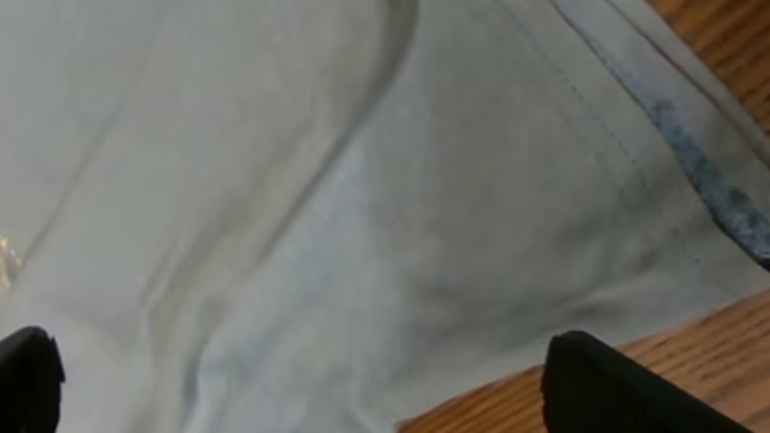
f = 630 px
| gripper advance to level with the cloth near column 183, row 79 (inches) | 4.8 |
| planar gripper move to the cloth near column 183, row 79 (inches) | left by 1.5, up by 0.1 |
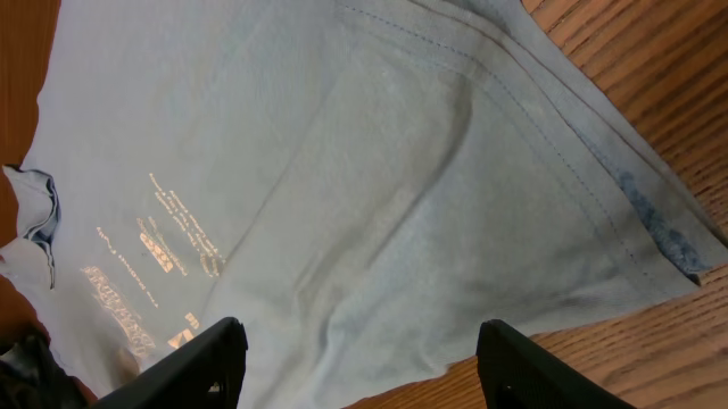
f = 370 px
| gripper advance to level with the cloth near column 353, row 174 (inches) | 4.5 |
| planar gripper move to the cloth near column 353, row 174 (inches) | left by 0.2, up by 0.1 |
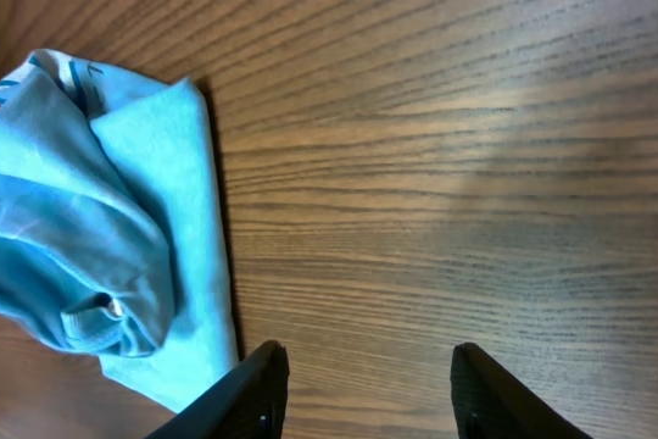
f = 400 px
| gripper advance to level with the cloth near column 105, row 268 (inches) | 4.4 |
